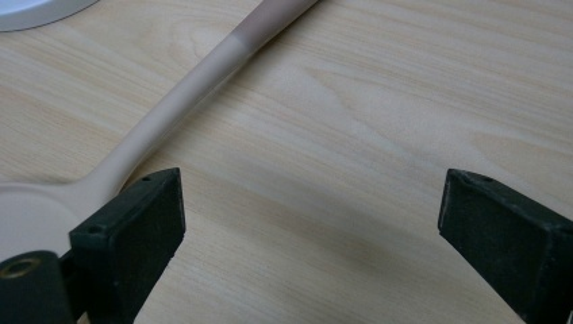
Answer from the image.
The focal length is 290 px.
In this image, is point x=133, y=58 over 9 centimetres away from the camera? Answer yes or no.
Answer:
yes
Find the depth of point x=107, y=184.
Answer:
15.0 centimetres
In this picture, how far from the camera is point x=154, y=77?
Answer:
16.0 centimetres
depth from camera for point x=138, y=70
Answer:
16.2 centimetres
Quick one: depth of point x=556, y=201?
Answer:
12.7 centimetres
how far away is point x=181, y=126 from the camera in this shot
Answer:
15.2 centimetres
Roughly how far is point x=138, y=70 from point x=154, y=77 in the actual scene?
Answer:
1.1 centimetres
What's the camera depth reading for point x=138, y=83?
Answer:
16.0 centimetres
